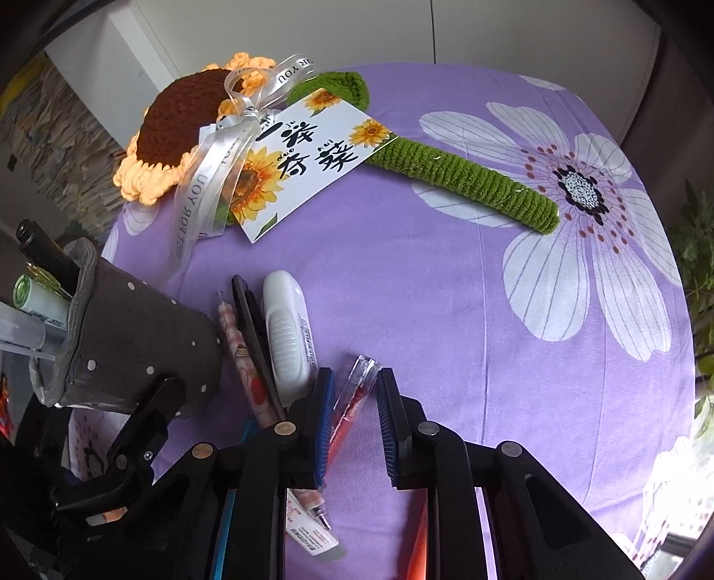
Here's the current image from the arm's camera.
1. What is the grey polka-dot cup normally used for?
Holding pens and stationery
2. Distance of the white correction-tape dispenser at 285,335 from the lens?
122 mm.
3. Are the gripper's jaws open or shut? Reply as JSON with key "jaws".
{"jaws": "open"}
4. I'm trying to figure out if the point at 530,147 or the purple floral tablecloth at 446,312 is closer to the camera. Which?
The purple floral tablecloth at 446,312.
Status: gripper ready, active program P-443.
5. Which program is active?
The active program is P-443.
6. In the actual world, the thin black pen at 254,339 is how far from the patterned pen at 241,357?
12 mm.
7. How distant is the purple floral tablecloth at 446,312 from the point at 478,394?
45 mm.
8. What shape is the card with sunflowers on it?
The card is rectangular.
